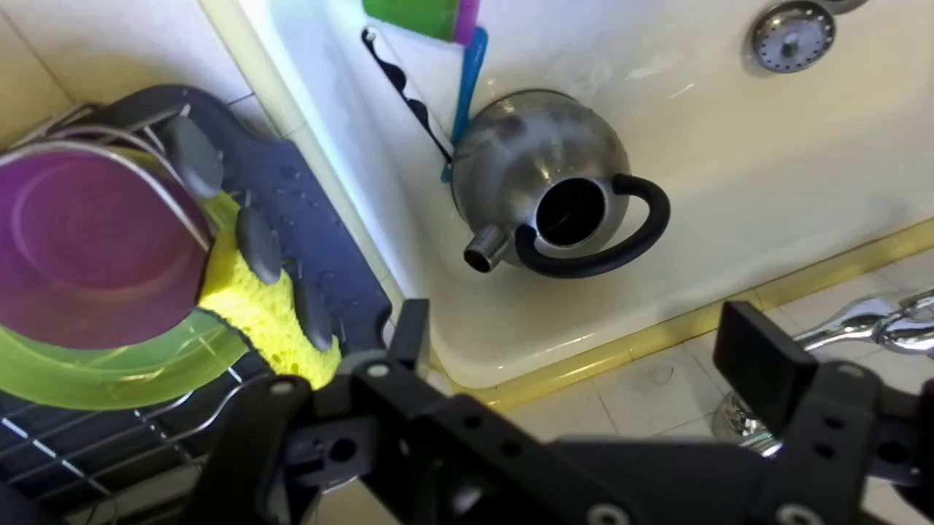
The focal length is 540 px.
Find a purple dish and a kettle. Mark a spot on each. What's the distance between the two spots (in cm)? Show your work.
Purple dish: pixel (102, 256), depth: about 34.7 cm
Kettle: pixel (543, 183), depth: about 51.5 cm
Gap in the image plane: about 31.6 cm
Depth gap = 51.5 - 34.7 = 16.8 cm
Distance = sqrt(gap in the image plane^2 + depth gap^2) = sqrt(31.6^2 + 16.8^2) = 35.8 cm
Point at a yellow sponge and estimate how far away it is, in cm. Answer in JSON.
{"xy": [254, 305], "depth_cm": 28.0}
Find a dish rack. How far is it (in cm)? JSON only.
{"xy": [98, 467], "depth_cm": 47.5}
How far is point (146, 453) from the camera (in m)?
0.472
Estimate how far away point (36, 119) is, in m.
0.362
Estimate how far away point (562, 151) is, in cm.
52.6
